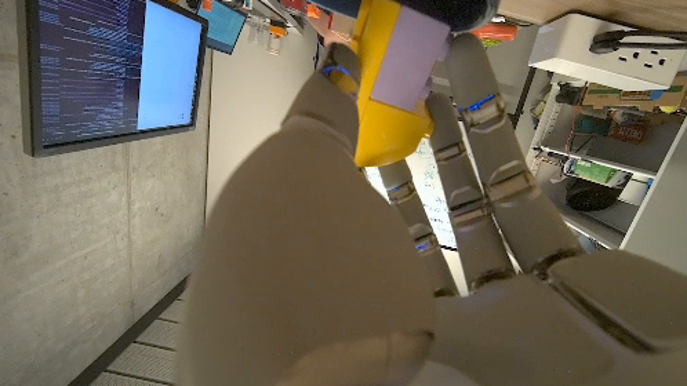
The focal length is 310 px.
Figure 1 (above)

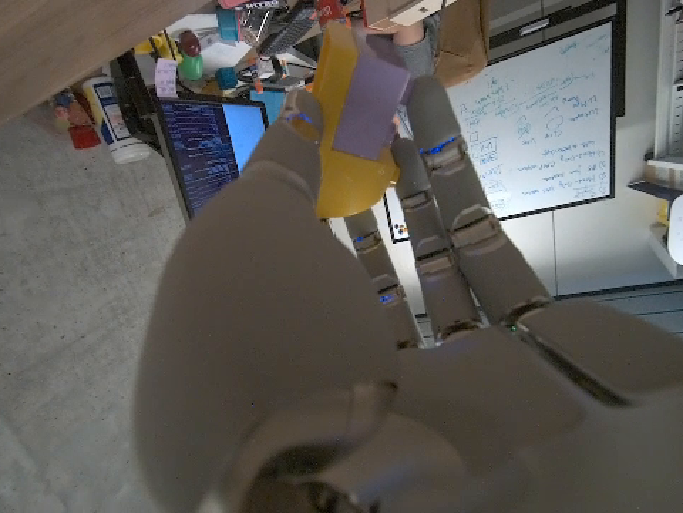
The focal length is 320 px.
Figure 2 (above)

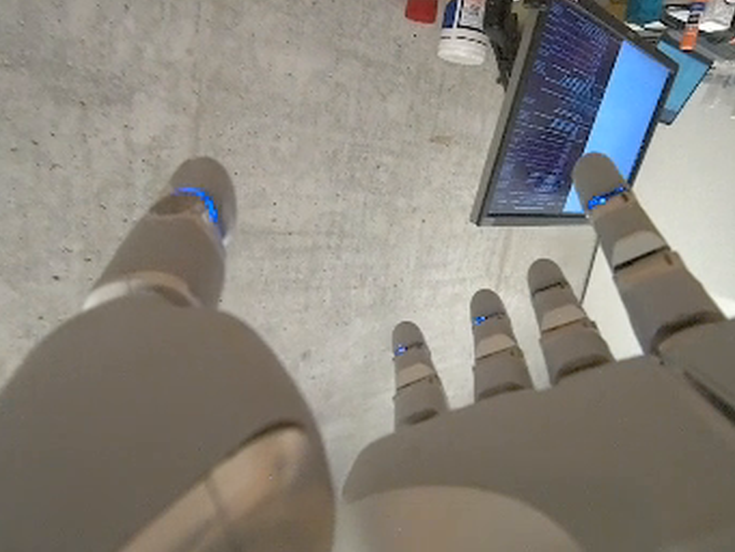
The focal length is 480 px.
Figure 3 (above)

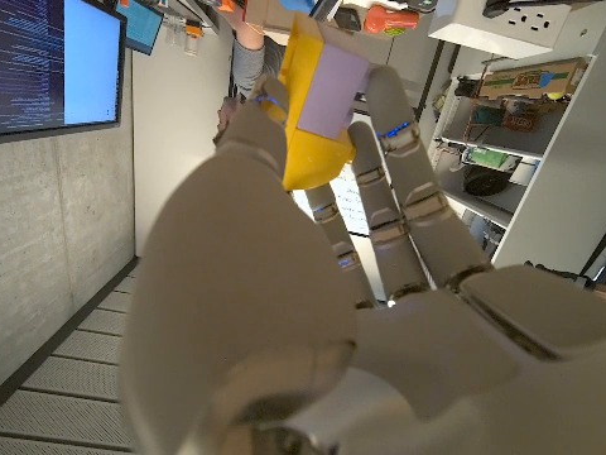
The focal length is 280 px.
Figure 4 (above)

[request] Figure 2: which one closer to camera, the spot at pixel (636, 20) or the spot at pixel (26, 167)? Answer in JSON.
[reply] {"answer": "spot at pixel (26, 167)"}
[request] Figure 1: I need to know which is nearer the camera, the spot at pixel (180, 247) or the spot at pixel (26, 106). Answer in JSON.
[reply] {"answer": "spot at pixel (26, 106)"}
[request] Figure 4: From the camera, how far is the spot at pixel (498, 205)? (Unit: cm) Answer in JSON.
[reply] {"answer_cm": 189}
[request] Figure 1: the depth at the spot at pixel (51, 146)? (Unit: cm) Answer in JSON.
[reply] {"answer_cm": 72}
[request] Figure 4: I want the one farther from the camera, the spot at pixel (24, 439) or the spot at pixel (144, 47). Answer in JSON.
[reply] {"answer": "spot at pixel (144, 47)"}
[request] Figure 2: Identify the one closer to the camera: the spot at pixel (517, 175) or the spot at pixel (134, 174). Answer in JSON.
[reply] {"answer": "spot at pixel (134, 174)"}
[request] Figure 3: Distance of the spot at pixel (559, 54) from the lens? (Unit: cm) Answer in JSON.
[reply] {"answer_cm": 80}
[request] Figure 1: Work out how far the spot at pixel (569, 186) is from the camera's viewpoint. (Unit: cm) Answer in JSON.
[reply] {"answer_cm": 176}
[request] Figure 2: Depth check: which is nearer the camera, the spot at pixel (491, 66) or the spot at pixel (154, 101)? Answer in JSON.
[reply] {"answer": "spot at pixel (154, 101)"}
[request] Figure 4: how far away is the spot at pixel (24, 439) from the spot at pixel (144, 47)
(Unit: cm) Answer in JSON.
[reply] {"answer_cm": 182}
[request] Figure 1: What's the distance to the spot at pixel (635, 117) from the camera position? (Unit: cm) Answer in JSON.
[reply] {"answer_cm": 147}
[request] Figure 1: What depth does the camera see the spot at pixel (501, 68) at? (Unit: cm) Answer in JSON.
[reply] {"answer_cm": 192}
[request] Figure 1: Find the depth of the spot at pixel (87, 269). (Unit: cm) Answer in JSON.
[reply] {"answer_cm": 144}
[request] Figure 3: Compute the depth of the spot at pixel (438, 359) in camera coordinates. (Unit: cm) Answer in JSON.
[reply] {"answer_cm": 168}
